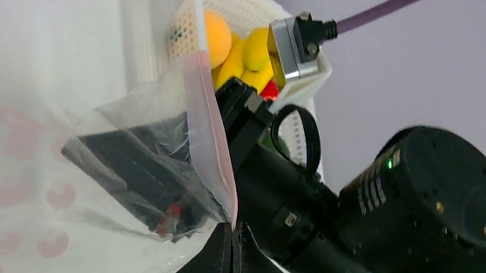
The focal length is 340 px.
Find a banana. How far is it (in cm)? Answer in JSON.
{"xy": [232, 68], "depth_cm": 47.8}
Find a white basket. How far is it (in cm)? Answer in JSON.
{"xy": [247, 9], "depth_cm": 50.7}
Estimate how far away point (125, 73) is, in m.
0.431
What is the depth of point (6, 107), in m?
0.324
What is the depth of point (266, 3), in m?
0.508
